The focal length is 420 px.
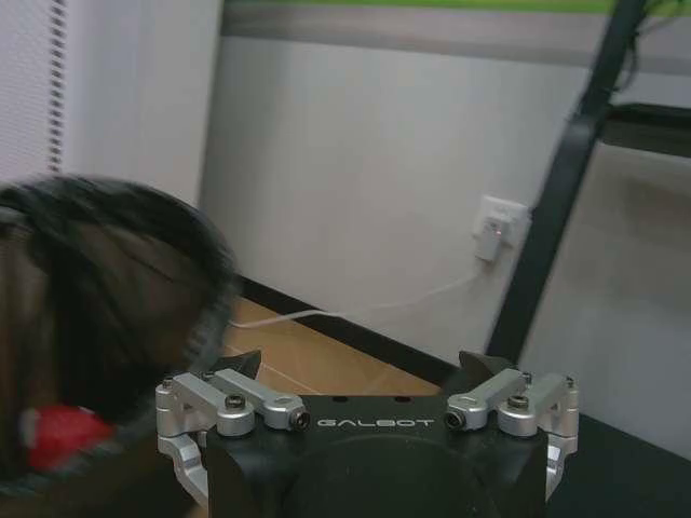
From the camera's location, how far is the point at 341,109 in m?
0.987

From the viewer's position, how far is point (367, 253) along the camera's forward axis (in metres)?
1.009

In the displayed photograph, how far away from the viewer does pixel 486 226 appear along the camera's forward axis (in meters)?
0.830

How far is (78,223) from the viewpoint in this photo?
1.081ft

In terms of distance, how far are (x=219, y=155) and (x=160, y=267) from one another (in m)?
0.918

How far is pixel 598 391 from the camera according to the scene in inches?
31.78

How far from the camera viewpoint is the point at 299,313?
1095 millimetres

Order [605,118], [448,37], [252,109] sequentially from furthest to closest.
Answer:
[252,109] → [448,37] → [605,118]

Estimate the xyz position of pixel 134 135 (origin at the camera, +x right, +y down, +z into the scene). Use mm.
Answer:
(-356, -221, 724)

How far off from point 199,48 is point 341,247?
20.54 inches

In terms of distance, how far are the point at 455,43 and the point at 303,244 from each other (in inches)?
22.49

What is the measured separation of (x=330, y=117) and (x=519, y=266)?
0.611 m

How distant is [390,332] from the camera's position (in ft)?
3.313

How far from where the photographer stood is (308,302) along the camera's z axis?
3.667 feet

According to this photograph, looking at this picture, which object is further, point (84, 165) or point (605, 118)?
point (84, 165)

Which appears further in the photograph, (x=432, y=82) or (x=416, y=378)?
(x=416, y=378)

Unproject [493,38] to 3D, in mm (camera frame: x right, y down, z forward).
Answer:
(295, -433, 805)

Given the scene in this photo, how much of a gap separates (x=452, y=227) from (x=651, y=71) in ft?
1.385

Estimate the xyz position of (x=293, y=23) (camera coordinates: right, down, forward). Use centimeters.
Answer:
(-11.5, -58.2, 101.5)

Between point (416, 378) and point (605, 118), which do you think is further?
point (416, 378)

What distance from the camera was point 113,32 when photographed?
64.0 cm

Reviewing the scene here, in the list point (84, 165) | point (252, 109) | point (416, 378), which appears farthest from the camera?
point (252, 109)

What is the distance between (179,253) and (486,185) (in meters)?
0.680
